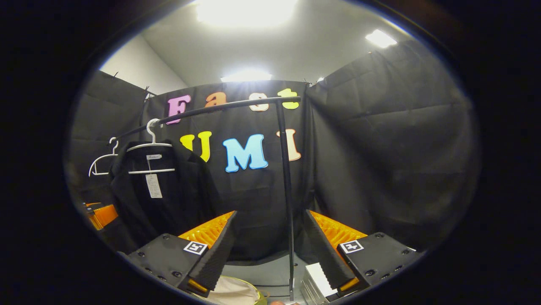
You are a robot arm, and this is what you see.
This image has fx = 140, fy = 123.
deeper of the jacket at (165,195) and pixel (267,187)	Pixel (267,187).
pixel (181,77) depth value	197.3 cm.
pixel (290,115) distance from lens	117.0 cm.
